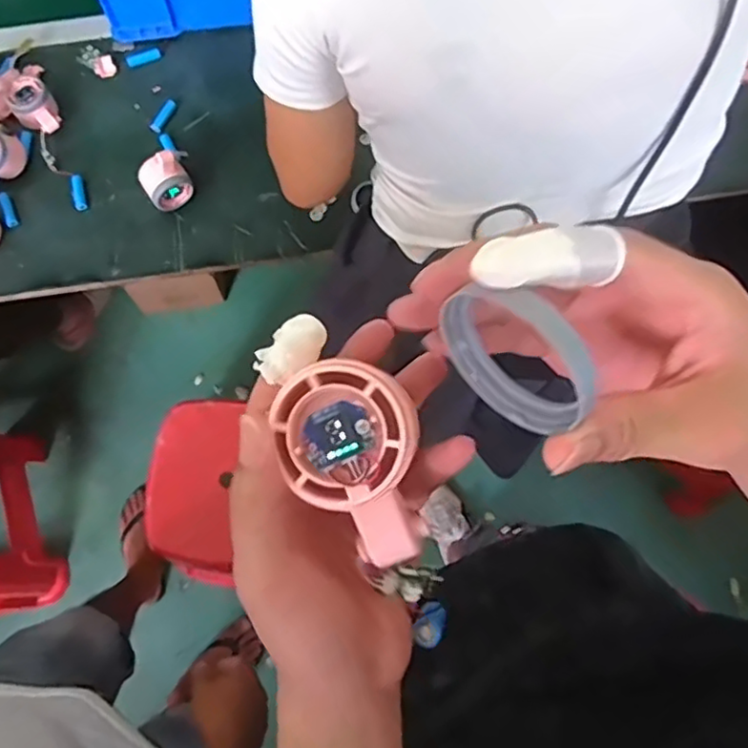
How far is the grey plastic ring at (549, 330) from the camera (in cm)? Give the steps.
Edge pixels: (461, 289), (580, 424)
True size ≈ 6.1 cm
Size in pixels = √((580 − 461)² + (424 − 289)²) = 180 px
Focal length ≈ 640 px
Depth = focal length × true size / size in pixels = 640 × 6.1 / 180 = 21.7 cm
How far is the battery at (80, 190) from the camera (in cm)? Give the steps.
Edge pixels: (75, 173), (82, 212)
True size ≈ 5.5 cm
Size in pixels = √((82 − 75)² + (212 − 173)²) = 40 px
Depth = focal length × true size / size in pixels = 640 × 5.5 / 40 = 88.0 cm
